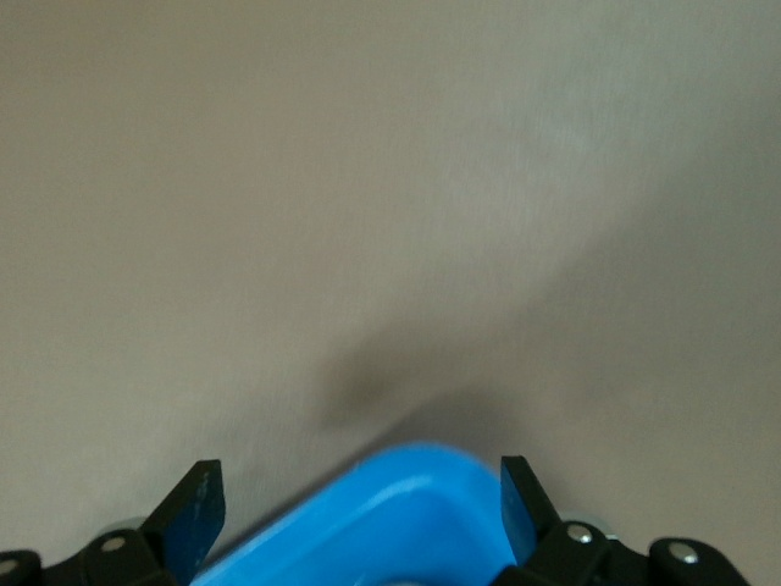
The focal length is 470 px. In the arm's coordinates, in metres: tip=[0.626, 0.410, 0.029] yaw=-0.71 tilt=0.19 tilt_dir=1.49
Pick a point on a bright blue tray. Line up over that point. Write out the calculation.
Bright blue tray: at (413, 515)
Where the gripper would land: (362, 466)
Gap right in the picture ≈ 0.016 m
Gap up in the picture ≈ -0.029 m
Picture right, in the arm's axes = (cos(yaw), sin(yaw)) = (cos(-0.71), sin(-0.71)) = (0.758, -0.652)
Picture up, in the arm's axes = (-sin(yaw), cos(yaw)) = (0.652, 0.758)
Move = gap right × picture right + gap up × picture up = 0.016 × (0.758, -0.652) + (-0.029) × (0.652, 0.758) = (-0.007, -0.032) m
Goal = tip + move = (0.626, 0.410) + (-0.007, -0.032) = (0.619, 0.378) m
Length of the move = √((-0.007)² + (-0.032)²) = 0.033 m
Lined up already (within 0.02 m)? 0.033 ≥ 0.02, so no
